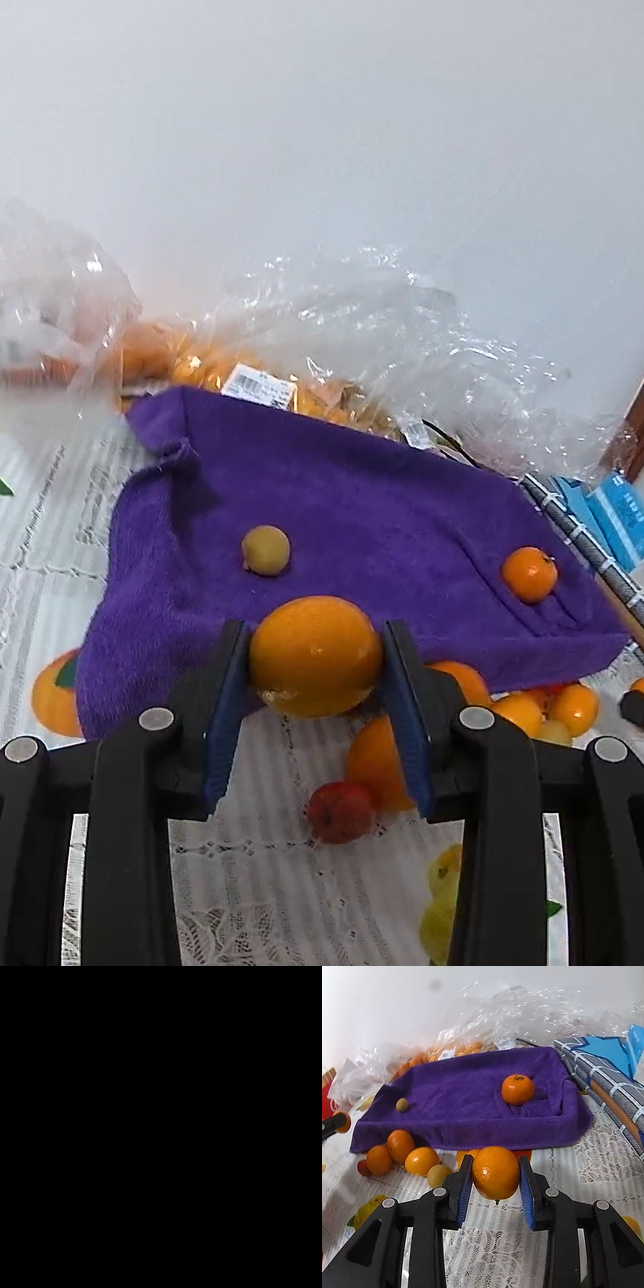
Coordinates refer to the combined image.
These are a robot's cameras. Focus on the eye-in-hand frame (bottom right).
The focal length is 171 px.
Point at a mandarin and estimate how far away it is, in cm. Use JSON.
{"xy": [517, 1089], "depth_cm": 20.8}
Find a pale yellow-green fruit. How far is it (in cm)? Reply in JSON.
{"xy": [439, 1175], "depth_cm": 14.6}
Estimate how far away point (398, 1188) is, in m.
0.163
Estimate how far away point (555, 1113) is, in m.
0.185
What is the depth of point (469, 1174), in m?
0.098
